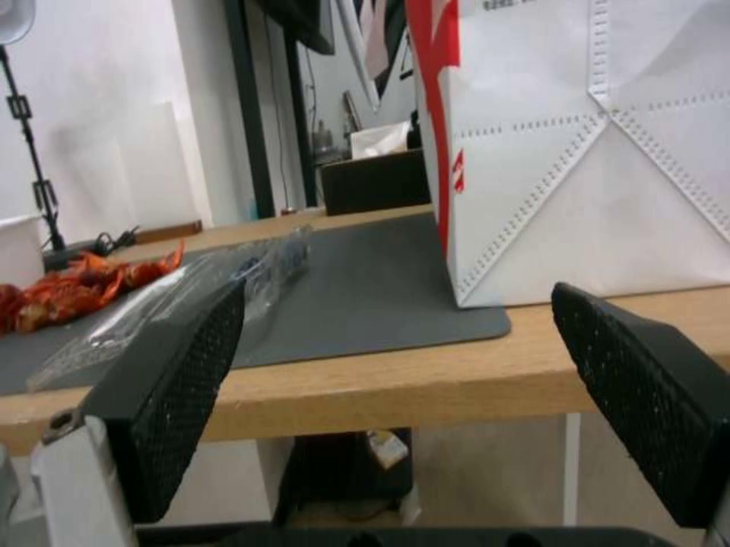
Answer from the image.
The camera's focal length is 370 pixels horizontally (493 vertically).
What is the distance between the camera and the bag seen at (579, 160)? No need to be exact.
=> 24 centimetres
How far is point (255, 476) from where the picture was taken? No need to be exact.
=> 110 centimetres
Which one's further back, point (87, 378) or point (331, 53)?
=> point (331, 53)
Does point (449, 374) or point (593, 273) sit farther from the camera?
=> point (593, 273)
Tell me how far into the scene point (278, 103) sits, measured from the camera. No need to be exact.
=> 125 centimetres
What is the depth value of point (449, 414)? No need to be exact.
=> 21 centimetres
